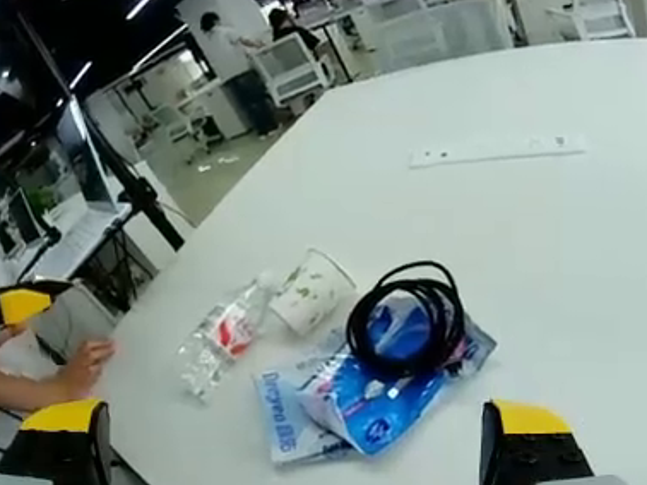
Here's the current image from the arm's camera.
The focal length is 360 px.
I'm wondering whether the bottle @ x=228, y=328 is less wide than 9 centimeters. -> yes
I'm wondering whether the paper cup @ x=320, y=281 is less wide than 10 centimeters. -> yes
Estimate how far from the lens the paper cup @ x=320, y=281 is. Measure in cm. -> The camera is 37.3 centimeters from the paper cup @ x=320, y=281.
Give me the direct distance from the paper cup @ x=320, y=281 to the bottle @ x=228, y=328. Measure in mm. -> About 119 millimeters.
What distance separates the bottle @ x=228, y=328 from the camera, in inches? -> Looks like 15.7 inches.
